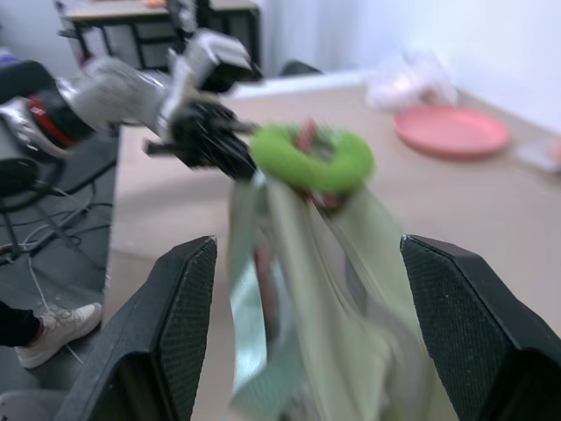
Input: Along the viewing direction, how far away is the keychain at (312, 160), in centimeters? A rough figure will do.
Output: 21 cm
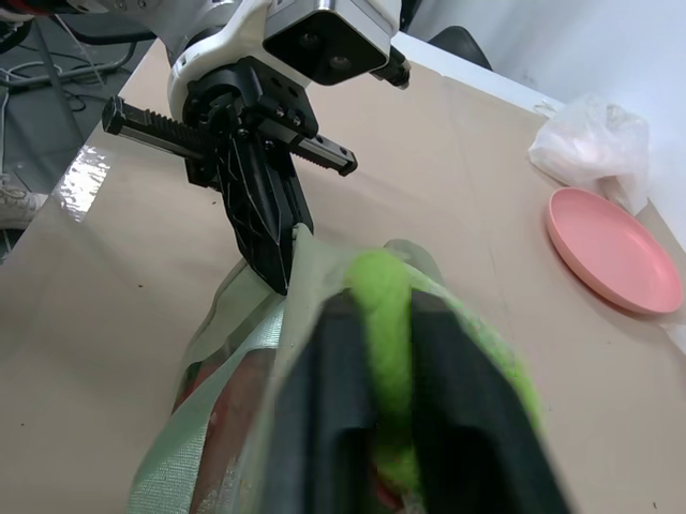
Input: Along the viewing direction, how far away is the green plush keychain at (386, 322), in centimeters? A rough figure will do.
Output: 8 cm
